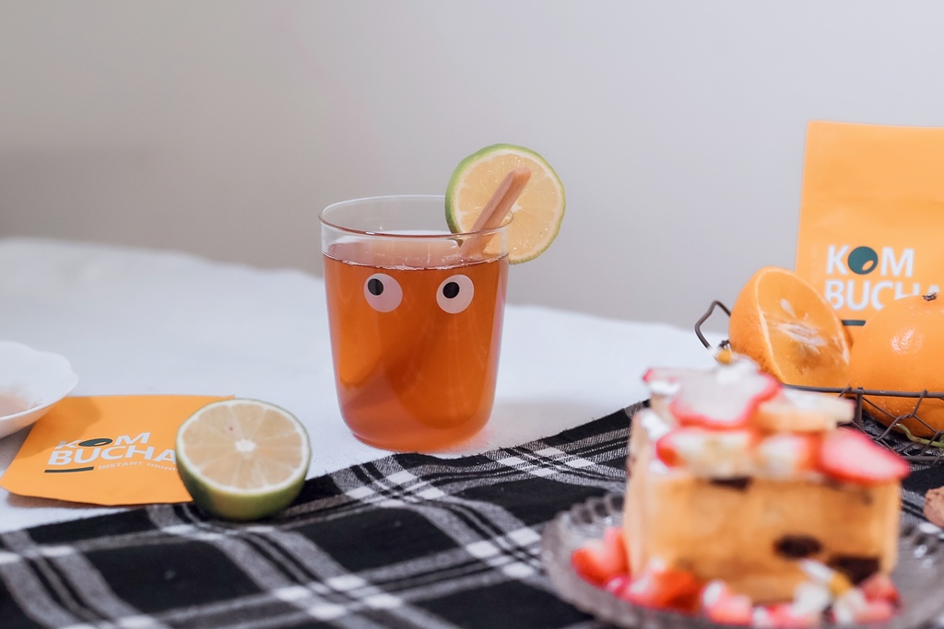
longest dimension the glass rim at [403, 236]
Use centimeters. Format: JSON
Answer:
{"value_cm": 7.9}
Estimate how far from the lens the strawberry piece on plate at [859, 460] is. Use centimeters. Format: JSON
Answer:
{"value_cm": 45.8}
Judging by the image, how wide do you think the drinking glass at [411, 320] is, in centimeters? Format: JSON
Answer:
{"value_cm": 7.3}
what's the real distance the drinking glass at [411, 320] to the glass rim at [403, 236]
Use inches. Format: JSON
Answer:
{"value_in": 1.6}
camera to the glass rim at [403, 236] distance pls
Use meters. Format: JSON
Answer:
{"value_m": 0.584}
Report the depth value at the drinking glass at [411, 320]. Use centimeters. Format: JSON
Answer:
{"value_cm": 60.5}
